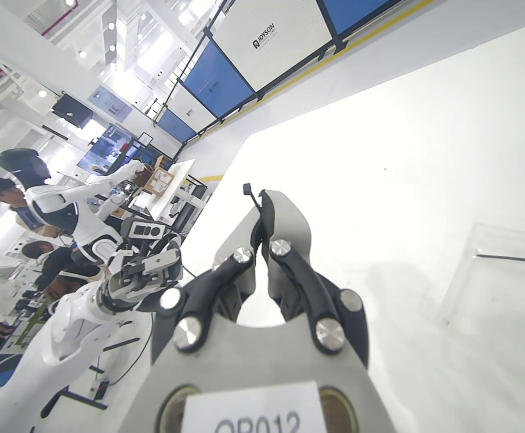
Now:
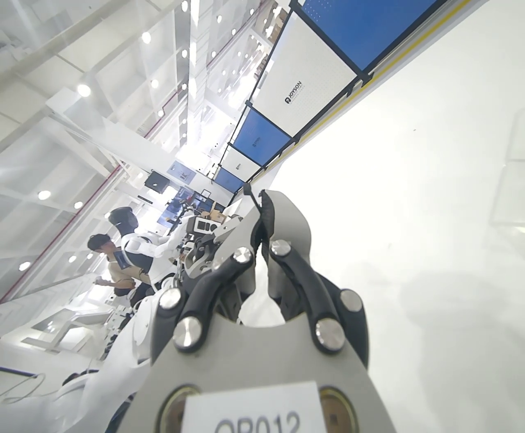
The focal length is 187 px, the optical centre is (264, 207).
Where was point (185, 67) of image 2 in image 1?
out of view
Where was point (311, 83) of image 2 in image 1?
[286, 30]
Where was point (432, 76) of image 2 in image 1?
[413, 117]
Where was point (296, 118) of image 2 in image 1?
[263, 69]
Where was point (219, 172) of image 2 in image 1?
[164, 114]
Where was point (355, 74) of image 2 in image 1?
[330, 37]
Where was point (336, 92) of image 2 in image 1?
[309, 51]
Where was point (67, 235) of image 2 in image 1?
out of view
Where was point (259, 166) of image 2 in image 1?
[215, 117]
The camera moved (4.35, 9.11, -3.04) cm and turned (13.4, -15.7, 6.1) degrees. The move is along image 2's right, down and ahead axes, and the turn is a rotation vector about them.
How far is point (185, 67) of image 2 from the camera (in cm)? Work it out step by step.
In image 1: out of view, so can't triangulate
Estimated depth ~ 656.8 cm
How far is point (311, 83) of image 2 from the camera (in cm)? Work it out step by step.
In image 1: (286, 30)
Lens distortion: small
Corrected for the turn = (286, 30) rotated by (-13.4, 15.7, -6.1) degrees = (317, 89)
Shift in x = 317 - 311 = 6 px, too small to triangulate
Estimated depth ~ 228.5 cm
